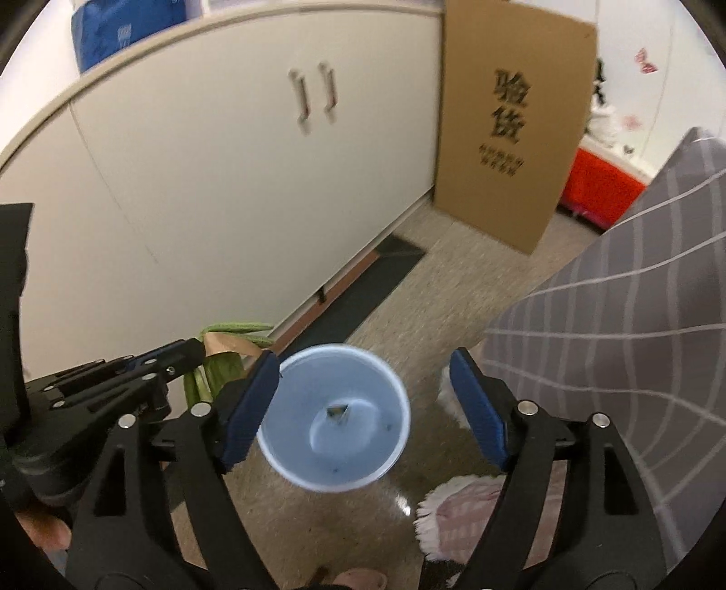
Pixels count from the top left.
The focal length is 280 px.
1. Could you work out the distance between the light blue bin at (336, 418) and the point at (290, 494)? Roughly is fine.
The distance separating the light blue bin at (336, 418) and the point at (290, 494) is roughly 24 centimetres.
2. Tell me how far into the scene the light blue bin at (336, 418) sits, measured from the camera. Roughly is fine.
The range from the camera to the light blue bin at (336, 418) is 58 centimetres.
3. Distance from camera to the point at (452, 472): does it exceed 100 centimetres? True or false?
False
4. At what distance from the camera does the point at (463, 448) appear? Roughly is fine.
From where the picture was taken, the point at (463, 448) is about 55 centimetres away.
